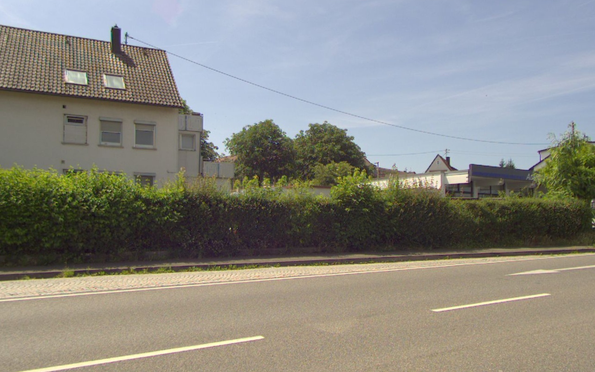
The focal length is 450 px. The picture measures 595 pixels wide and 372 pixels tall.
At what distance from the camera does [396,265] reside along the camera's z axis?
12.2 metres

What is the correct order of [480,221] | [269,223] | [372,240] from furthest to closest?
[480,221], [372,240], [269,223]

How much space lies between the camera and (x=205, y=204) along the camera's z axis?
43.4ft

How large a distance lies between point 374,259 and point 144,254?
6771mm

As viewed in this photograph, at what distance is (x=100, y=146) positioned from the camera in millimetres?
24334

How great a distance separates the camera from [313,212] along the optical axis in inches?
594

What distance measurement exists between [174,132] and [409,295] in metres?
21.3

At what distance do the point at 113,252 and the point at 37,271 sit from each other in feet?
7.68

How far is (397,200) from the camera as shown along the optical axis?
16.2 m

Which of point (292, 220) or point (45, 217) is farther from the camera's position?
point (292, 220)

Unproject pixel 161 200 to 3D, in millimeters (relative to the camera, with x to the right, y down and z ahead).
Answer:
(-3895, 395, 12729)

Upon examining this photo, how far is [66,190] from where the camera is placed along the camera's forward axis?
11.4 meters

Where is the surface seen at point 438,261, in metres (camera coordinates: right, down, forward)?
(3.88, 2.03, 12.91)

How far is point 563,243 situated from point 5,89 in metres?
26.4

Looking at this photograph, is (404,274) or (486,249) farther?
(486,249)

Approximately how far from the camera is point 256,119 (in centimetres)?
5253

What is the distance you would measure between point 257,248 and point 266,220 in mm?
884

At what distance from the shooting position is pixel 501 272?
10.9 m

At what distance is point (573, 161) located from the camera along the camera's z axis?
889 inches

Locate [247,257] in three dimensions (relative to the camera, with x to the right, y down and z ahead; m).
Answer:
(-1.41, 1.94, 12.64)

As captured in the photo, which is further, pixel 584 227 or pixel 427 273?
pixel 584 227

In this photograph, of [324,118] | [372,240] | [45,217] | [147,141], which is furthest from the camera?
[324,118]

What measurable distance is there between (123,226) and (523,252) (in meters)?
13.5
